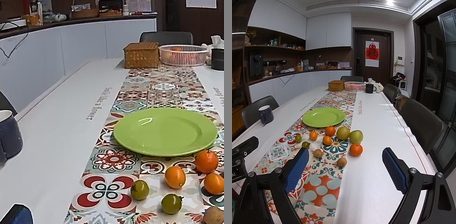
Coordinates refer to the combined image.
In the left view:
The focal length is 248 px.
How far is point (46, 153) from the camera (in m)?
0.50
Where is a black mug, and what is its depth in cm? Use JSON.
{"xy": [222, 58], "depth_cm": 105.5}
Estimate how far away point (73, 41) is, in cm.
214.5
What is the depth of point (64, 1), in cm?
221.9
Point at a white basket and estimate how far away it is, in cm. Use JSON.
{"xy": [183, 54], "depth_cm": 111.3}
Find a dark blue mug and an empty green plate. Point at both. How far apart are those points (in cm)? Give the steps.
Dark blue mug: at (1, 135), depth: about 44.9 cm
Empty green plate: at (164, 132), depth: about 54.3 cm
Gap across the image: about 33.6 cm
Depth gap = 54.3 - 44.9 = 9.4 cm
Total distance = sqrt(gap across the image^2 + depth gap^2) = sqrt(33.6^2 + 9.4^2) = 34.9 cm
